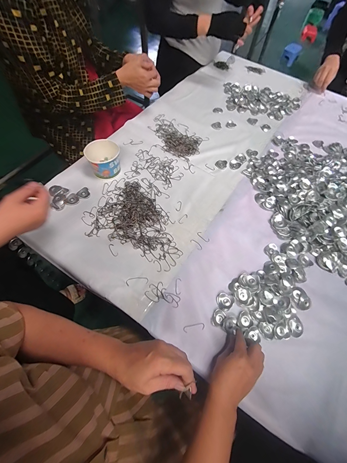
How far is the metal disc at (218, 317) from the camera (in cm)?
46.6
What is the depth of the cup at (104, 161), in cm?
62.2
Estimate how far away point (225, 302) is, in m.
0.48
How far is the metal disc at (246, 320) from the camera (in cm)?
46.8
